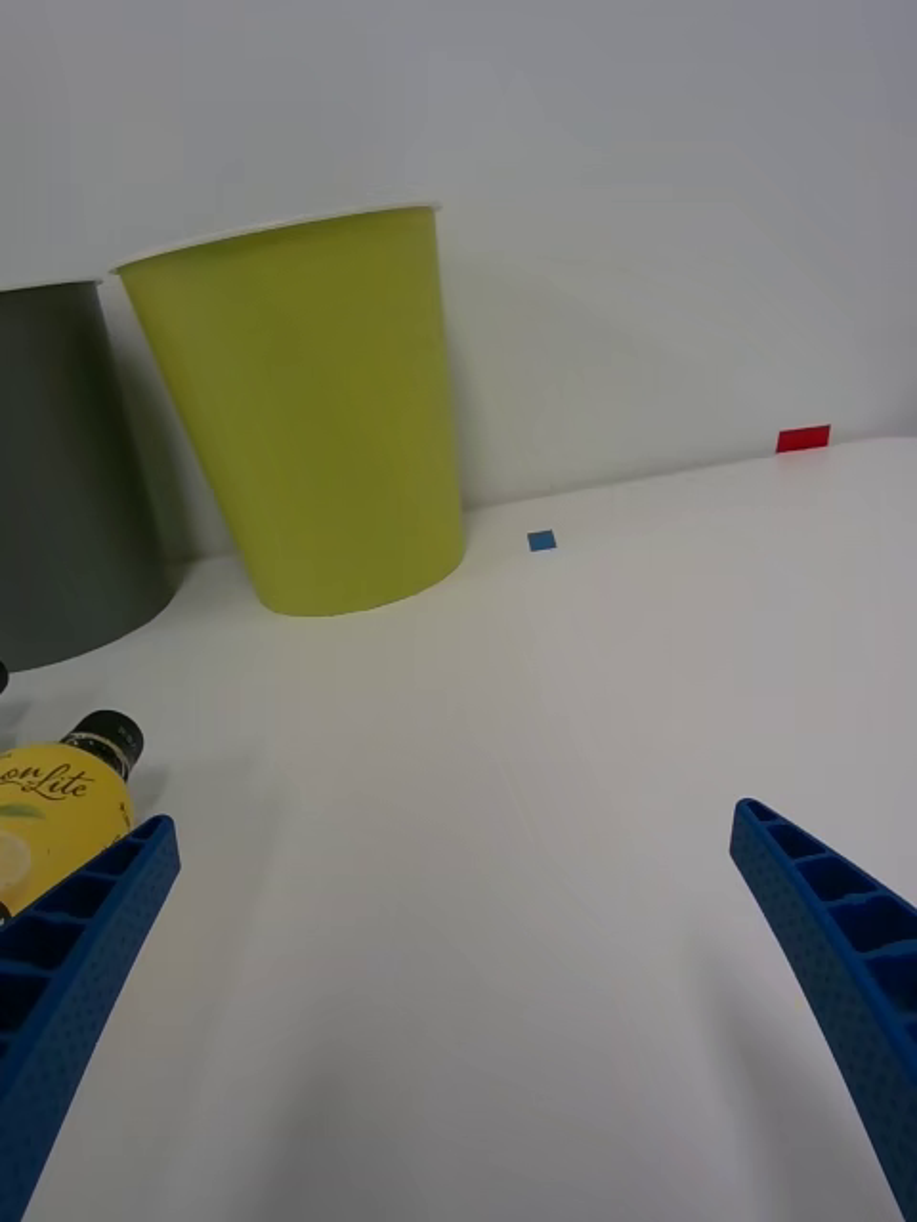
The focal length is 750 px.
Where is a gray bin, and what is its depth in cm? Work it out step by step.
Position in the image: (77, 541)
Endpoints: (85, 283), (85, 650)
Apparent span = 650 - 283 = 367 px
Actual span ≈ 24.3 cm
Distance from the camera = focal length * actual span / apparent span = 750 * 24.3 / 367 = 49.7 cm
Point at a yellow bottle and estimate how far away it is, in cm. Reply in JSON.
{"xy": [52, 812], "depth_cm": 25.4}
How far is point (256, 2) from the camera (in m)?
0.496
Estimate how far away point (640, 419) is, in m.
0.631
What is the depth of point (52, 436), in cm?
46.9
